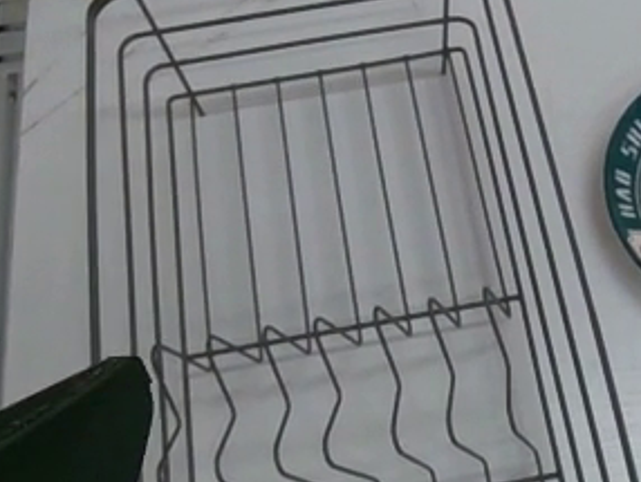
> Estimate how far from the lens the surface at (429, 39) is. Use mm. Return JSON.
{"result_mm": 642}
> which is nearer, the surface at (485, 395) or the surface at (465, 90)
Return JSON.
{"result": "surface at (485, 395)"}
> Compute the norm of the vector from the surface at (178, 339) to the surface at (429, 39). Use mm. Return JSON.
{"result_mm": 279}
